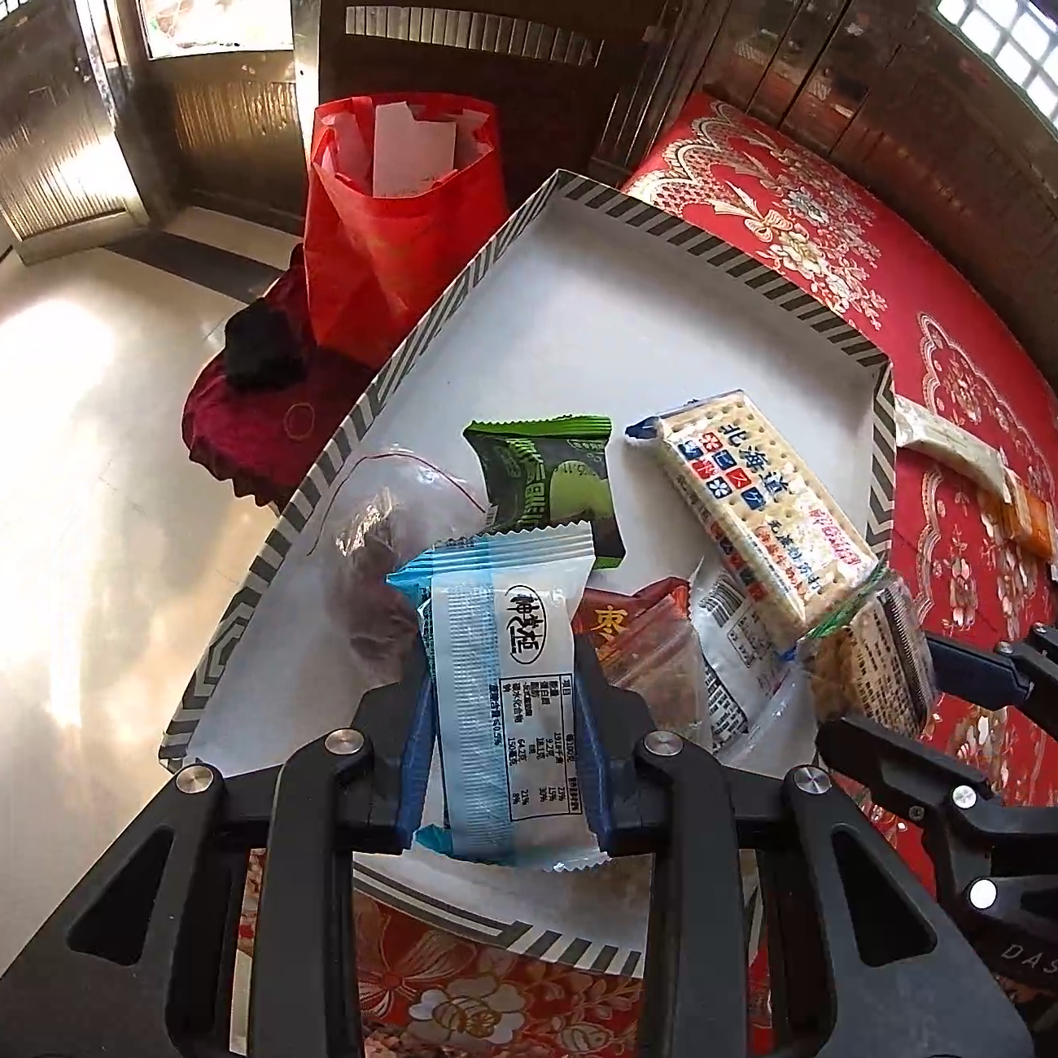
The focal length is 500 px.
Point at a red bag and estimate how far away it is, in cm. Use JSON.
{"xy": [382, 259], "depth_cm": 41.6}
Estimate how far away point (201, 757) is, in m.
0.140
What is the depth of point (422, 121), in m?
0.450
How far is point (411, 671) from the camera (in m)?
0.103
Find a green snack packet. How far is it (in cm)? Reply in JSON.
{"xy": [544, 468], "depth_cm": 16.4}
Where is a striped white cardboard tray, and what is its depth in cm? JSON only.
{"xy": [598, 303], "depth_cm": 23.8}
